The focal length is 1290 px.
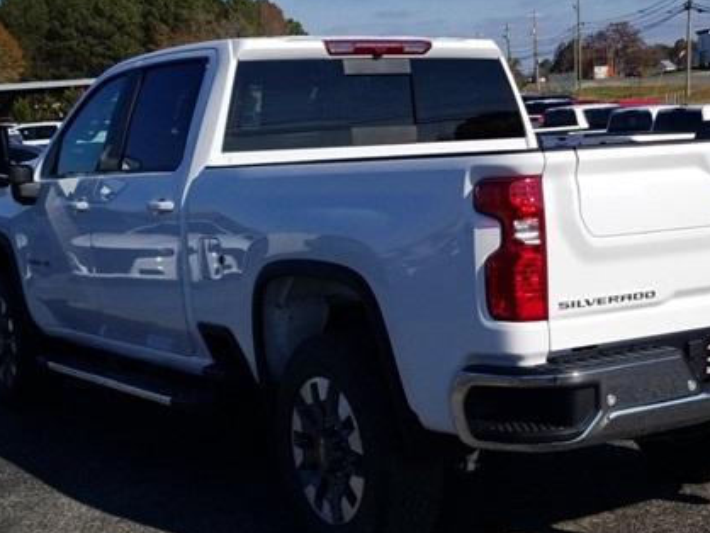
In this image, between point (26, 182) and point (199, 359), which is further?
point (26, 182)

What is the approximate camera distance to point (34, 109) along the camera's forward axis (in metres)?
72.9

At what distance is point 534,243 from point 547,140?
3.84 metres

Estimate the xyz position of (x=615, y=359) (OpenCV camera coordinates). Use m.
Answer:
(0.85, 0.30, 4.17)

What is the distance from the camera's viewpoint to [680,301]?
4.36 metres

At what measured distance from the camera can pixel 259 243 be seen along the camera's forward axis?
5.20 m

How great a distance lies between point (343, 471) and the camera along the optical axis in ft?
16.0

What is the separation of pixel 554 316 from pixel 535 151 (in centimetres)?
53

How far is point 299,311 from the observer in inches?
212

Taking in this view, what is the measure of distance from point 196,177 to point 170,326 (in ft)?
2.61

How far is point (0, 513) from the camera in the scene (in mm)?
5964

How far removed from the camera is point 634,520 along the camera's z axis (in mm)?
5264

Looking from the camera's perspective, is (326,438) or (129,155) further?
(129,155)

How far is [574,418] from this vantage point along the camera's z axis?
4.06 m

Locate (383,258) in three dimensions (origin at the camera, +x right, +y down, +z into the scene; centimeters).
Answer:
(10, -3, 449)

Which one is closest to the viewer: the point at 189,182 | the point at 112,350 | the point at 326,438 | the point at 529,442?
the point at 529,442

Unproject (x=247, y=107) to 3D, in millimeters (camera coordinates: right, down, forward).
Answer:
(-501, -741, 6060)

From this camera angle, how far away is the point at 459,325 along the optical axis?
421cm

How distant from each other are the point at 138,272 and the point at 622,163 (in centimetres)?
290

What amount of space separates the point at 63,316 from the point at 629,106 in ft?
76.0

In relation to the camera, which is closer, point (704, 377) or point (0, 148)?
point (704, 377)

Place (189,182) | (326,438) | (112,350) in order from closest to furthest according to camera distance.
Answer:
(326,438), (189,182), (112,350)

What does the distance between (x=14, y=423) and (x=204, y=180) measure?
2887mm
